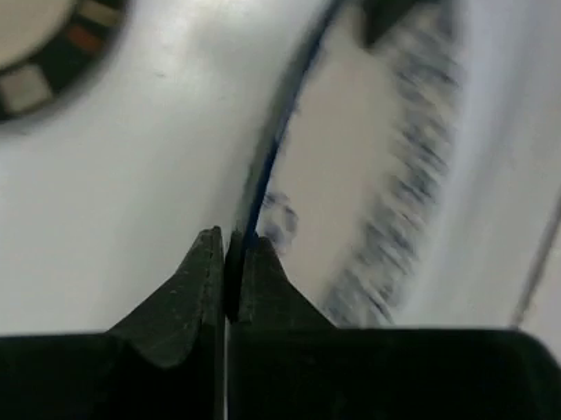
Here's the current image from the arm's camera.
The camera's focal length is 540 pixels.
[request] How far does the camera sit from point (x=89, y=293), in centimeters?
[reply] Around 36.2 cm
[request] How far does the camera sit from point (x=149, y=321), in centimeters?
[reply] Around 8.8 cm
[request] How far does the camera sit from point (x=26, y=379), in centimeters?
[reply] Around 3.3 cm
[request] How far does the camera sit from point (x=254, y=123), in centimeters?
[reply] Around 36.6 cm
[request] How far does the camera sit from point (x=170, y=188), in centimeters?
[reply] Around 36.2 cm
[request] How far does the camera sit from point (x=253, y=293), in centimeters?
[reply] Around 10.1 cm
